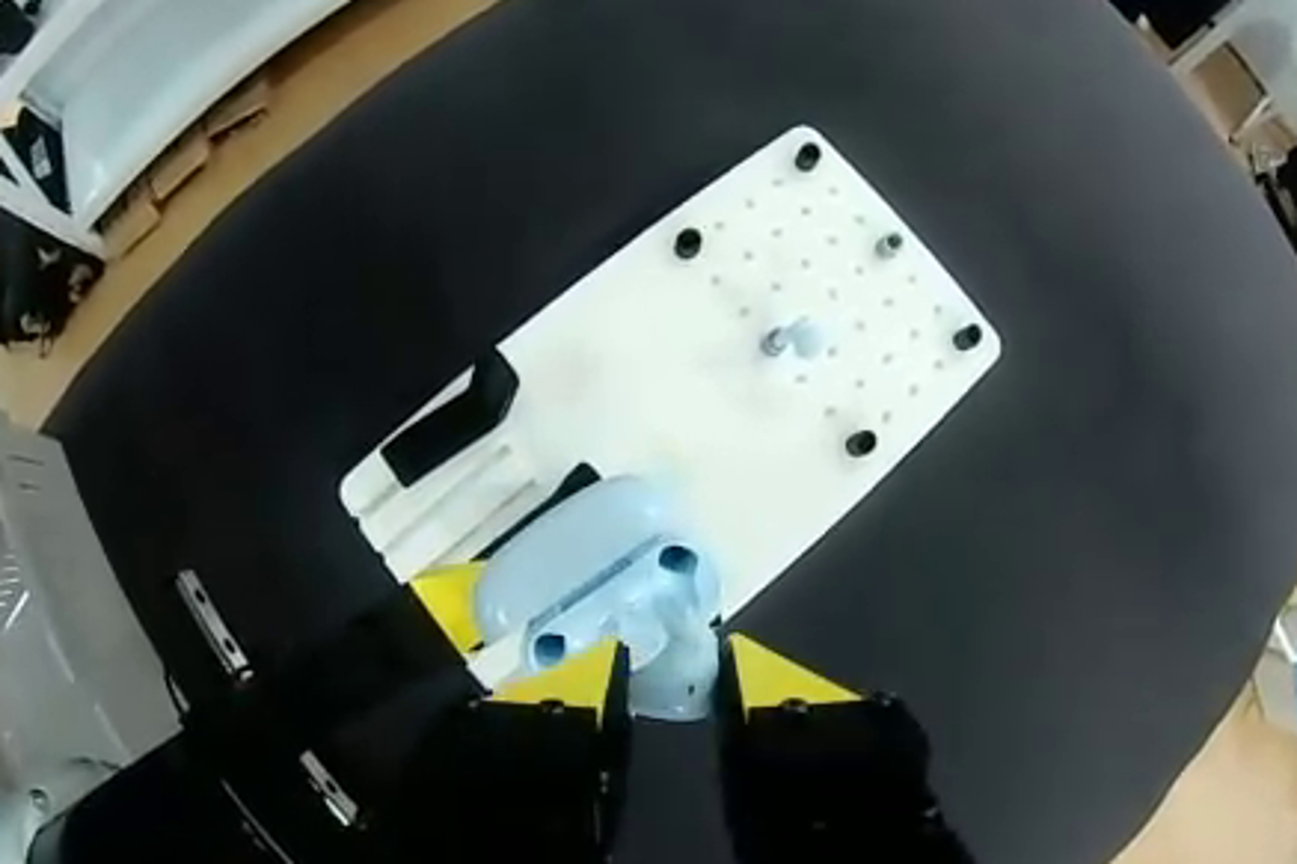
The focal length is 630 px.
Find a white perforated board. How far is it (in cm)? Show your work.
Pixel: (648, 378)
Opposite edges: (563, 295), (789, 563)
Apparent span = √((789 - 563)² + (563 - 295)²) = 351 px
True span ≈ 15.8 cm
Depth = focal length × true span / apparent span = 630 × 15.8 / 351 = 28.4 cm
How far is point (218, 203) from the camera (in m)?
0.986
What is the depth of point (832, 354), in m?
0.288
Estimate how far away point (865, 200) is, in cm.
30.2
